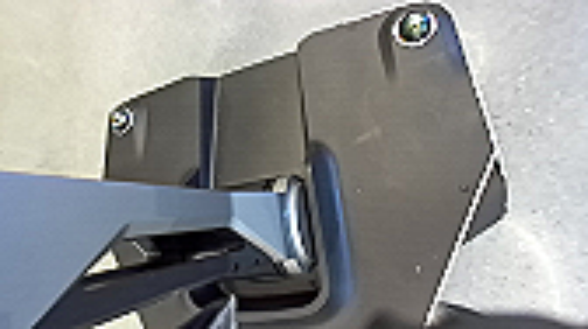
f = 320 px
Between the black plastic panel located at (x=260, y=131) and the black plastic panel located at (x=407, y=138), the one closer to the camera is the black plastic panel located at (x=407, y=138).
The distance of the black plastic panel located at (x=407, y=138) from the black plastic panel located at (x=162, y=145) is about 0.416 m.
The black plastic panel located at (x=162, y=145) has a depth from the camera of 0.570 m.
